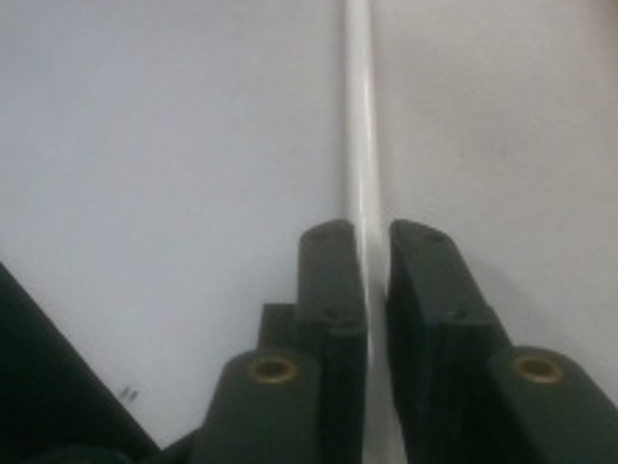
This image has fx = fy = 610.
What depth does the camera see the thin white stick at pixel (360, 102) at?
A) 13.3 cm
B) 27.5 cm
A) 13.3 cm

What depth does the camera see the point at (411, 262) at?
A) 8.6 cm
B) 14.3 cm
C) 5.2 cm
A) 8.6 cm

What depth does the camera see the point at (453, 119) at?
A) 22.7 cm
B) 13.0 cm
B) 13.0 cm

